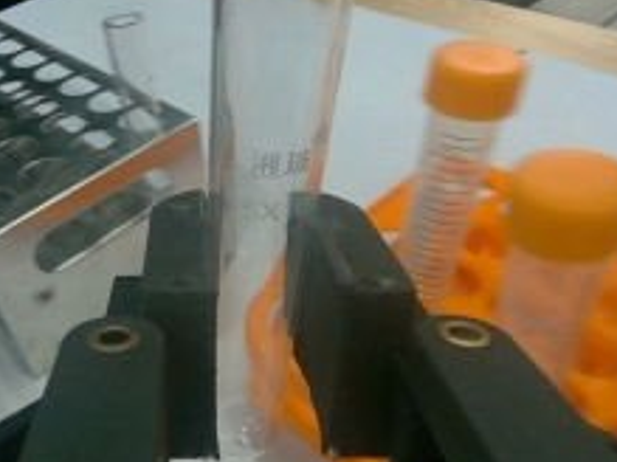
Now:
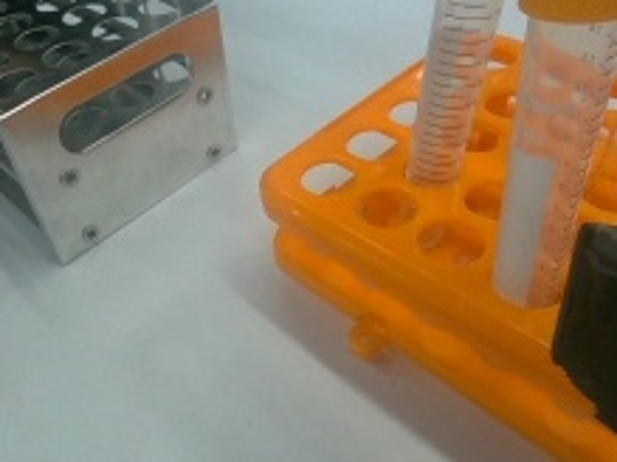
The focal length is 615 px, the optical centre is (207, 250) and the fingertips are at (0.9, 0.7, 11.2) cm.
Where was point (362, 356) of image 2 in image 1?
out of view
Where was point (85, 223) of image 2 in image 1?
[59, 337]
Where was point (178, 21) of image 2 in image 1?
[158, 139]
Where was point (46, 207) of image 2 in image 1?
[19, 326]
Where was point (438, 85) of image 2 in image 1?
[422, 239]
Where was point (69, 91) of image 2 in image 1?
[44, 216]
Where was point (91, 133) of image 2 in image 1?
[68, 250]
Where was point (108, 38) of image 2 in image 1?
[88, 149]
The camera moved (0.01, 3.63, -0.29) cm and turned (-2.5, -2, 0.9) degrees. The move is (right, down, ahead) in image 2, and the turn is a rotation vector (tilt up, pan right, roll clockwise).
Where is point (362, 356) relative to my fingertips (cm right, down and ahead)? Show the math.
Match in image 1: out of view, so can't triangulate
Depth: about 19.2 cm
Right of the camera = (x - centre x) * depth / focal length = (362 - 207) * 19.2 / 615 = 4.8 cm
Down from the camera = (y - centre y) * depth / focal length = (356 - 250) * 19.2 / 615 = 3.3 cm
From the fingertips = (right, down, depth) - fingertips = (4.8, 3.3, 19.2) - (0.9, 0.7, 11.2) = (3.9, 2.6, 8.0) cm
Between the fingers? no
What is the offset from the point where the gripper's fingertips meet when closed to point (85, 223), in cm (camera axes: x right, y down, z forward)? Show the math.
Match in image 1: (59, 337)
Lens distortion: small
Without the rotation = (59, 337) rotated by (2.5, 2, -0.9) degrees = (83, 311)
Shift in y = 311 - 223 = 88 px
Pixels from centre = 311 - 250 = 61 px
Depth = (focal length * move down - pixels from centre * move ahead) / shift = (615 * 3.63 - 61 * (-0.29)) / 88 = (2232.45 - (-17.69)) / 88 = 2250.14 / 88 = 25.6 cm
Right of the camera = (x - centre x) * depth / focal length = (85 - 207) * 25.6 / 615 = -5.1 cm
Down from the camera = (y - centre y) * depth / focal length = (223 - 250) * 25.6 / 615 = -1.1 cm
From the fingertips = (right, down, depth) - fingertips = (-5.1, -1.1, 25.6) - (0.9, 0.7, 11.2) = (-6.0, -1.8, 14.4) cm
Between the fingers? no
